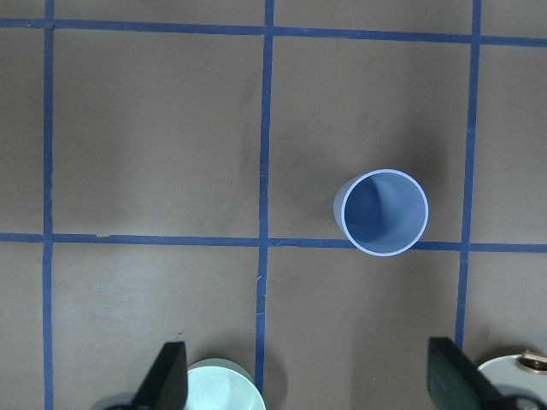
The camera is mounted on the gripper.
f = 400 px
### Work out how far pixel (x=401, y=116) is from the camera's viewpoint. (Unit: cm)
Roughly 45.2 cm.

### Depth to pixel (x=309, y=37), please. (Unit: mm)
Roughly 443 mm.

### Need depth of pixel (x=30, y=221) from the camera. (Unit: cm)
Roughly 44.6 cm.

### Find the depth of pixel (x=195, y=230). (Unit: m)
Roughly 0.453 m.

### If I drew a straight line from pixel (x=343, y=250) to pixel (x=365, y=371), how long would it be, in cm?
Roughly 14.8 cm.

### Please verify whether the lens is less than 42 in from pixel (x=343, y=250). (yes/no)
Yes.

